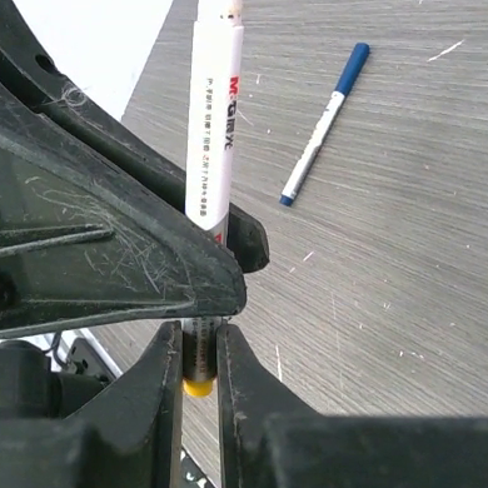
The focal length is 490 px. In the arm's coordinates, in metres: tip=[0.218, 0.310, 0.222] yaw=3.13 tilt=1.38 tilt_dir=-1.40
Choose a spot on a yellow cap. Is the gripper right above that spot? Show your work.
Yellow cap: at (199, 389)
Where the gripper would land: (197, 329)
Error right in the image ≈ 0.003 m
Error up in the image ≈ -0.019 m
Image right, in the arm's axes = (cos(yaw), sin(yaw)) = (cos(3.13), sin(3.13)) = (-1.000, 0.012)
Image up, in the arm's axes = (-sin(yaw), cos(yaw)) = (-0.012, -1.000)
Move = error right × image right + error up × image up = 0.003 × (-1.000, 0.012) + (-0.019) × (-0.012, -1.000) = (-0.003, 0.019) m
Goal = tip + move = (0.218, 0.310) + (-0.003, 0.019) = (0.215, 0.329) m
Distance to move = √((-0.003)² + 0.019²) = 0.019 m
Lined up (within 0.02 m)? 0.019 < 0.02, so yes
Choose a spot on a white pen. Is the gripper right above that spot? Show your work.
White pen: at (359, 53)
Where the gripper would land: (197, 329)
Error right in the image ≈ -0.007 m (measured in the arm's xy plane; from this camera angle, the point appears right of the landing spot)
Error up in the image ≈ 0.273 m
Image right, in the arm's axes = (cos(yaw), sin(yaw)) = (cos(3.13), sin(3.13)) = (-1.000, 0.012)
Image up, in the arm's axes = (-sin(yaw), cos(yaw)) = (-0.012, -1.000)
Move = error right × image right + error up × image up = -0.007 × (-1.000, 0.012) + 0.273 × (-0.012, -1.000) = (0.004, -0.273) m
Goal = tip + move = (0.218, 0.310) + (0.004, -0.273) = (0.222, 0.037) m
Distance to move = √(0.004² + (-0.273)²) = 0.273 m
Lined up (within 0.02 m)? 0.273 ≥ 0.02, so no
